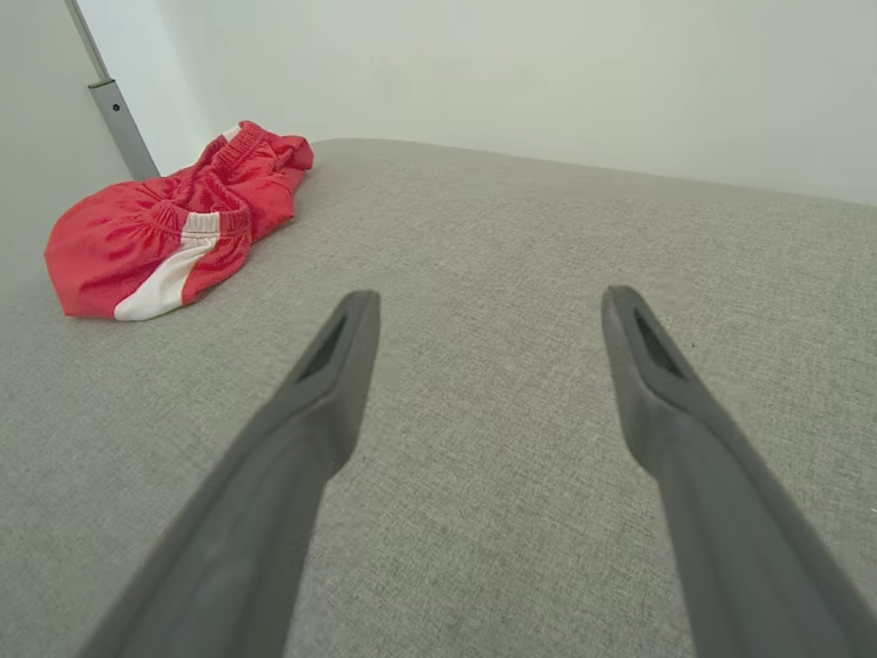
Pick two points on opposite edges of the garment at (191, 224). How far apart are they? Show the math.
Real size ≈ 21.6 cm
Endpoints: (56, 290), (312, 166)
Size in the image = √((312 - 56)² + (290 - 166)²) = 284 px
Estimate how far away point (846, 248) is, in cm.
29.1
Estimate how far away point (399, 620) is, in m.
0.172
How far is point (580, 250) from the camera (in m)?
0.318
